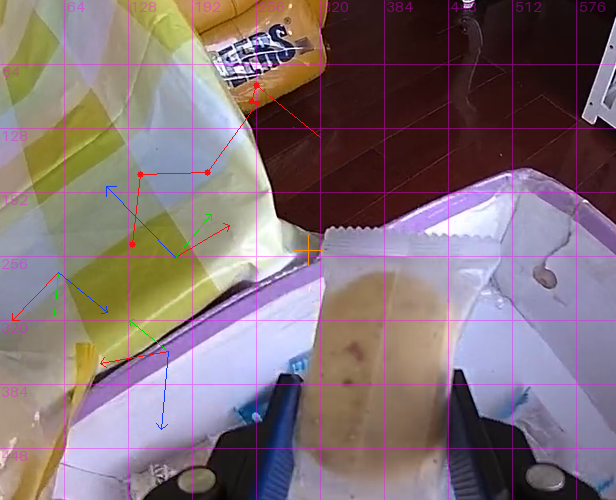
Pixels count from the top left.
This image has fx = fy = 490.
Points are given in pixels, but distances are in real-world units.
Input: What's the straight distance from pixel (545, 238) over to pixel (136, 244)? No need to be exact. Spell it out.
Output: Twenty-one centimetres
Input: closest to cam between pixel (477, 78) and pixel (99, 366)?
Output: Pixel (99, 366)
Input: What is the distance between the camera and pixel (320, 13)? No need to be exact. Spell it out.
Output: One hundred six centimetres
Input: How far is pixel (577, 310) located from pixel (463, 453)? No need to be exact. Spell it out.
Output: Twenty-one centimetres
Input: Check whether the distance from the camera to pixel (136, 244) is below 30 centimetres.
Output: Yes
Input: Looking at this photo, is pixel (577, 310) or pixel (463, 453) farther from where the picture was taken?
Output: Pixel (577, 310)
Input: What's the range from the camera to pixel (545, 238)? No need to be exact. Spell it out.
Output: Twenty-five centimetres
